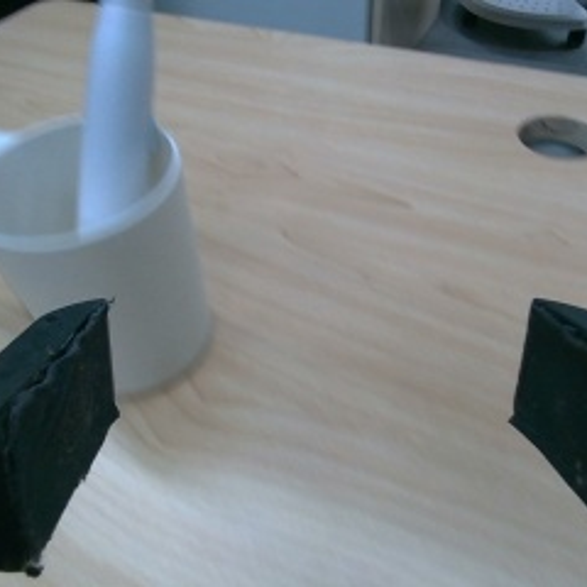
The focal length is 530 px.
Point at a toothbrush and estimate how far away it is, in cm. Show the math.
Location: (113, 108)
Opposite edges: (85, 114), (153, 118)
Size in the image = √((153 − 85)² + (118 − 114)²) = 68 px
Physical size ≈ 2.4 cm
Distance from the camera = focal length × physical size ÷ size in the image = 530 × 2.4 ÷ 68 = 18.7 cm
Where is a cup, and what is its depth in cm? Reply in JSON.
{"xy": [99, 250], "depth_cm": 17.2}
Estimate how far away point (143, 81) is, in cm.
18.6
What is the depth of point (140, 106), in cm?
18.8
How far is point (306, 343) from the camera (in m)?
0.247
